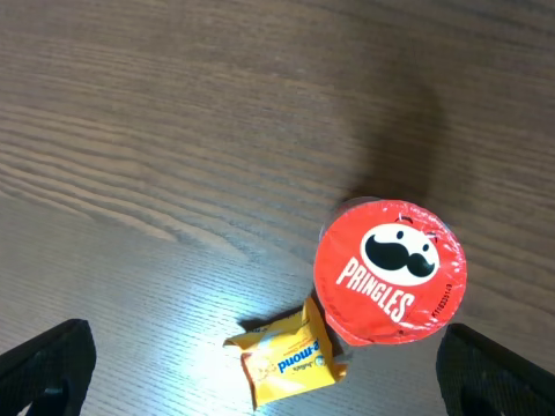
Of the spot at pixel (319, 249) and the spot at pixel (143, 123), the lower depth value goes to the spot at pixel (319, 249).
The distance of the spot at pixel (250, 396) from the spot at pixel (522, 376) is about 265 millimeters.
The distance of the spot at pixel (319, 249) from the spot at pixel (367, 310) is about 38 millimeters.
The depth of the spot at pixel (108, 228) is 306 millimeters.
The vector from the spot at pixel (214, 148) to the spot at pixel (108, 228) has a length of 112 millimeters.
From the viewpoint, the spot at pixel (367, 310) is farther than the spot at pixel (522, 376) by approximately 116 millimeters.
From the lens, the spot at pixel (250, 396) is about 296 millimeters away.
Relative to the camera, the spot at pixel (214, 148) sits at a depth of 292 millimeters.
